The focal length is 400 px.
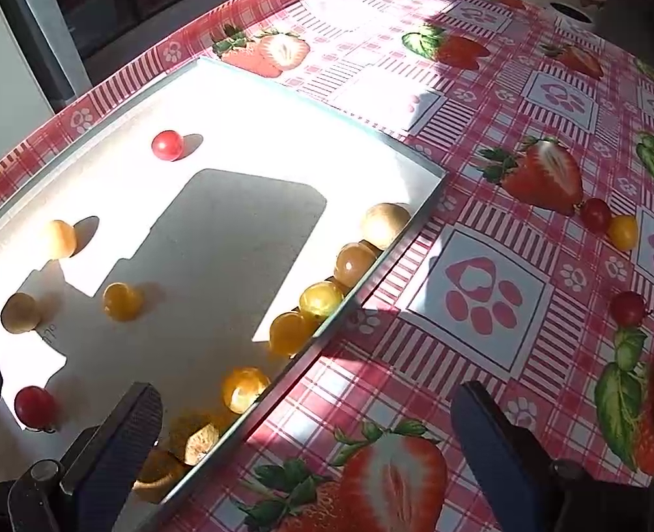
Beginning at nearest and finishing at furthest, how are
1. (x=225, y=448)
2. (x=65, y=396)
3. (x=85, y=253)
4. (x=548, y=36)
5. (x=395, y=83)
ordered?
(x=225, y=448) → (x=65, y=396) → (x=85, y=253) → (x=395, y=83) → (x=548, y=36)

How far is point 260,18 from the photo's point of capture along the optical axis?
324 millimetres

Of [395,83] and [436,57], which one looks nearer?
[395,83]

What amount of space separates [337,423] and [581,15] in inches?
66.88

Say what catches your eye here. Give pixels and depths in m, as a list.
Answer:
- white tray (288, 127): 0.249 m

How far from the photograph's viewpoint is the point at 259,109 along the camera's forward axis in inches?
9.98

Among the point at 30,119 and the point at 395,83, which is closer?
the point at 395,83

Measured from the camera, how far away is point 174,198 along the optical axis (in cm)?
23.1

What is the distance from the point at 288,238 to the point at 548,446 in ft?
0.573

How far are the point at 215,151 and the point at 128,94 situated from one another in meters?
0.097

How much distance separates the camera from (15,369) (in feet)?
0.561

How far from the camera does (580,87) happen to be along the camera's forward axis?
0.315m

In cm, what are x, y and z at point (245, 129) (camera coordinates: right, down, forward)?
(-5.5, -9.4, 26.1)

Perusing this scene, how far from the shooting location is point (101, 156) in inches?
9.50

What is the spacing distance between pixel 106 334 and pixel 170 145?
0.416 feet

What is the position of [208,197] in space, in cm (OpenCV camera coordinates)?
(-7.1, -4.2, 23.1)

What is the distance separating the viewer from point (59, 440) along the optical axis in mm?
154

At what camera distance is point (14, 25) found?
2.518ft
